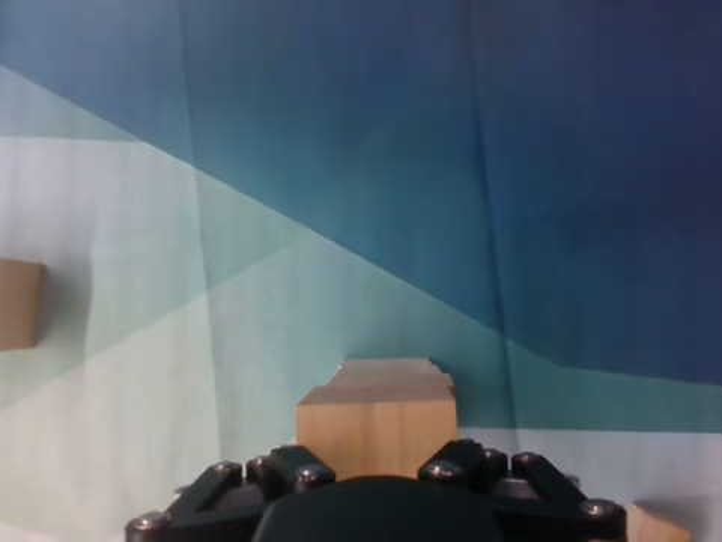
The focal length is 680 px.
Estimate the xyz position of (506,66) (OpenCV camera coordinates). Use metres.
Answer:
(0.104, -0.146, 0.484)

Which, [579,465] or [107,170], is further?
[107,170]

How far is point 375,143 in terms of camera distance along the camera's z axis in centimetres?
48.5

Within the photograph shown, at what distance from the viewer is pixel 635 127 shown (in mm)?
476

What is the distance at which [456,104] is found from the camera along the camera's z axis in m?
0.484

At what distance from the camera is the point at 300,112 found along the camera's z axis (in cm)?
48.9

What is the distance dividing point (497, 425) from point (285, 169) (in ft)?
0.766

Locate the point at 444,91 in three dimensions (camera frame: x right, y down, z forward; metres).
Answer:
(0.060, -0.129, 0.485)

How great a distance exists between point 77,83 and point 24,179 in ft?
0.257

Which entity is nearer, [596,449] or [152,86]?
[596,449]

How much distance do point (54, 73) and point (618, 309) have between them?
43.6cm

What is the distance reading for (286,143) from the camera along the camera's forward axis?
48.8cm

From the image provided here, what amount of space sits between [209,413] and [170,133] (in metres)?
0.200

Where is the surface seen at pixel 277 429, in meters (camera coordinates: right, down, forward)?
(-0.058, 0.110, 0.476)

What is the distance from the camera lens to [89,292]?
490 millimetres

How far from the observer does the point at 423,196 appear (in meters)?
0.481

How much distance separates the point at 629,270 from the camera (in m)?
0.470

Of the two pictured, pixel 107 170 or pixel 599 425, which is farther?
pixel 107 170

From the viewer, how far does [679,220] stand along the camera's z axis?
0.470 metres

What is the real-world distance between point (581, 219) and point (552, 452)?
0.163m

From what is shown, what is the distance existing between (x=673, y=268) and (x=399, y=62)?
24.2 cm
